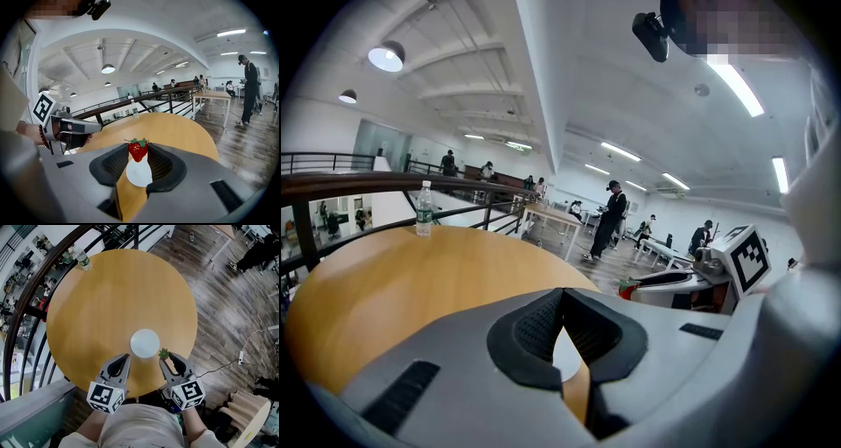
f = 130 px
1. What is the distance between the camera and point [533, 115] (centimeters)?
159 cm
2. Distance of point [560, 153] from camera < 1000 cm?
yes
3. Tell me the distance from the camera to point [450, 207]. Give it in centimeters.
330 cm
4. What's the distance from my viewpoint to point [512, 115] (centimeters)?
362 cm
5. Which one is less deep in the scene, point [546, 132] or point [526, 283]?
point [526, 283]
